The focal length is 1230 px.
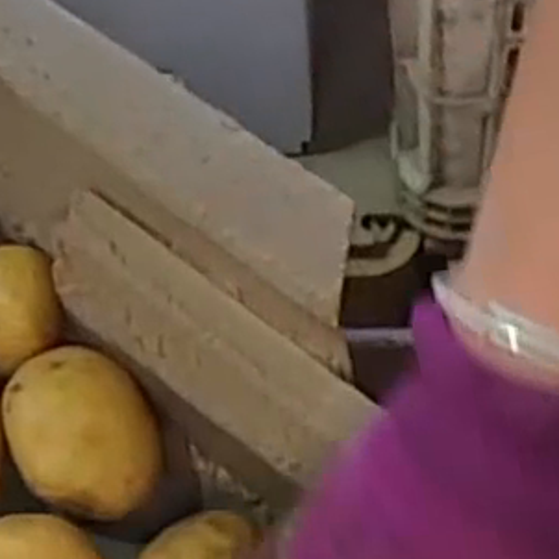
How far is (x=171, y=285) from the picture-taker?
1.241 feet

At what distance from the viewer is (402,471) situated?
1.008 ft

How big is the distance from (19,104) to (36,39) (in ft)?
0.074

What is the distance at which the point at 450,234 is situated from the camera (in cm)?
73.8

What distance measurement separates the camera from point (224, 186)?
0.371m

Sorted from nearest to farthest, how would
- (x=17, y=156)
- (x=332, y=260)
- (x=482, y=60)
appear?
(x=332, y=260) < (x=17, y=156) < (x=482, y=60)

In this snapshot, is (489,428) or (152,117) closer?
(489,428)

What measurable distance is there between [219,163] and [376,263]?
1.280ft

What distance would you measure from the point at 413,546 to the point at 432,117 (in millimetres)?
399

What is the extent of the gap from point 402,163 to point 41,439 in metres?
0.372

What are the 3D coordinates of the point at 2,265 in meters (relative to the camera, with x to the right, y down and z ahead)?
(-0.097, -0.005, 0.434)

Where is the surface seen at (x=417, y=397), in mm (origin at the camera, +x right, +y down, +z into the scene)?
(34, 29, 308)

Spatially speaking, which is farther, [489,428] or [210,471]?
[210,471]

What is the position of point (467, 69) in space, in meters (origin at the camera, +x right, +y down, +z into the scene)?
(0.098, -0.109, 0.632)

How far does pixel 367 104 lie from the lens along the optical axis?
2.904ft

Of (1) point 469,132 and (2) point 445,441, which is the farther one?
(1) point 469,132

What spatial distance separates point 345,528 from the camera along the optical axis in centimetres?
32.2

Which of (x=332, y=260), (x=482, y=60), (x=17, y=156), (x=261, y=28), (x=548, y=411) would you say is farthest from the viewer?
(x=261, y=28)

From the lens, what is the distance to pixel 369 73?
2.877ft

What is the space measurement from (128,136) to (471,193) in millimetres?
369

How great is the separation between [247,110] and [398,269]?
145mm

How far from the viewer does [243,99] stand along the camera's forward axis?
783 mm

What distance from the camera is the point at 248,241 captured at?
362 mm
